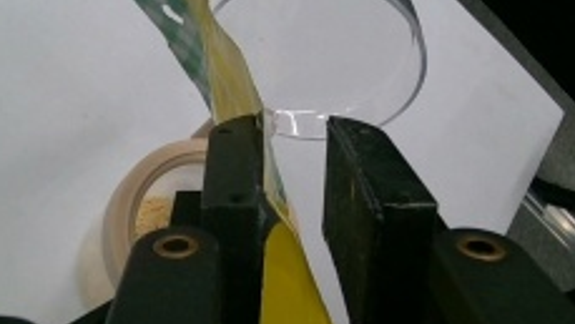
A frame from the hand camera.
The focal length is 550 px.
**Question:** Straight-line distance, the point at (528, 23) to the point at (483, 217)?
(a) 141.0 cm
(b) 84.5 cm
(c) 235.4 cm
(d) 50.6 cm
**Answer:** (b) 84.5 cm

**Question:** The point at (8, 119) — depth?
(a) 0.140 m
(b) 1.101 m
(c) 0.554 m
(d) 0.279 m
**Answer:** (d) 0.279 m

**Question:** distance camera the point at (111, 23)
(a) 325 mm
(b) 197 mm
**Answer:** (a) 325 mm

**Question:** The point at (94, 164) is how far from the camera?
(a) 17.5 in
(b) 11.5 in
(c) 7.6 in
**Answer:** (b) 11.5 in

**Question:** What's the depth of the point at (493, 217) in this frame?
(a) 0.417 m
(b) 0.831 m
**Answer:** (a) 0.417 m

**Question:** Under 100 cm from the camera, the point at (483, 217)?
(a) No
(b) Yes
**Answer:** (b) Yes

